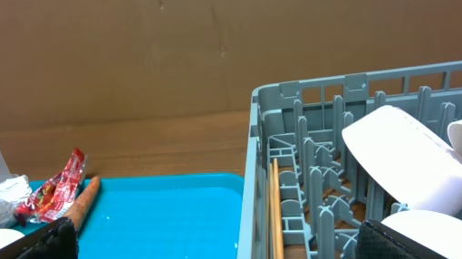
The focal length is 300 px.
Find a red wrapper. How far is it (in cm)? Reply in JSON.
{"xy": [48, 204], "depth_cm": 42.2}
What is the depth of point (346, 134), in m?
0.28
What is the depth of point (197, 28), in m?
0.58
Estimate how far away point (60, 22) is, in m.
0.63
